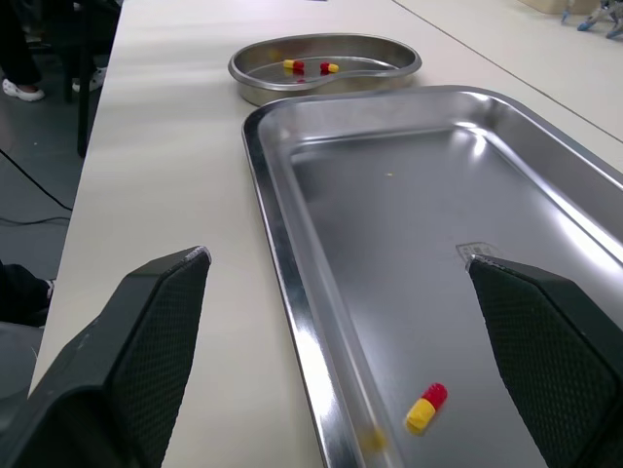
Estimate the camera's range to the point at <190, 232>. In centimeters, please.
20.7 centimeters.
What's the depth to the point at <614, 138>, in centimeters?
29.5 centimeters.
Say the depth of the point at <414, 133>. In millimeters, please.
292 millimeters.
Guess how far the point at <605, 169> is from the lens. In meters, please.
0.225 meters.
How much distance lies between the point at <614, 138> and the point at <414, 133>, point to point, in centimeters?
16.0 centimeters.
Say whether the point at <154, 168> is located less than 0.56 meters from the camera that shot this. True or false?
True.
